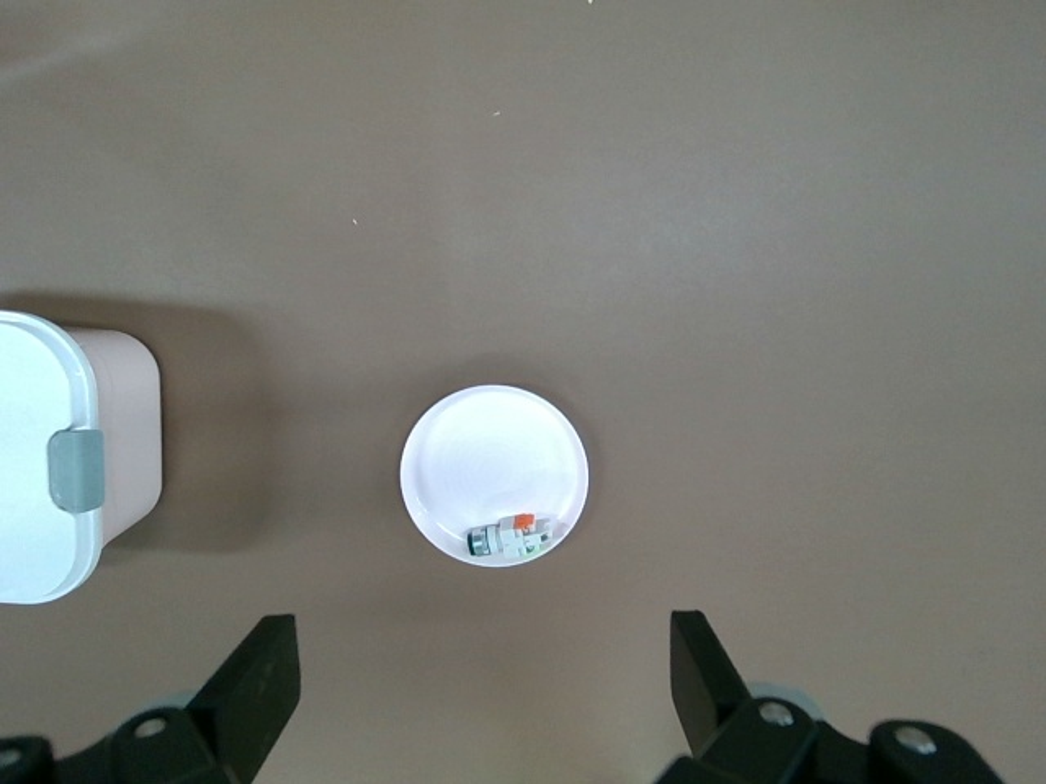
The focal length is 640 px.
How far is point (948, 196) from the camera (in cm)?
58.0
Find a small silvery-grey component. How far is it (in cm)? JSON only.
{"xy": [510, 536], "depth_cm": 61.4}
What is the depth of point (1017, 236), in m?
0.58
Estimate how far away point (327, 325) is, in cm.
62.0
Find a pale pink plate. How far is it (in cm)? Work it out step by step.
Position in the image: (491, 441)
Edges: (401, 476), (589, 476)
Span in pixels = 589 - 401 = 188 px
Real span ≈ 18.5 cm
Depth = focal length × real span / span in pixels = 640 × 18.5 / 188 = 63.0 cm
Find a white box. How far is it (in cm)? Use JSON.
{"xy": [41, 489], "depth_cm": 48.9}
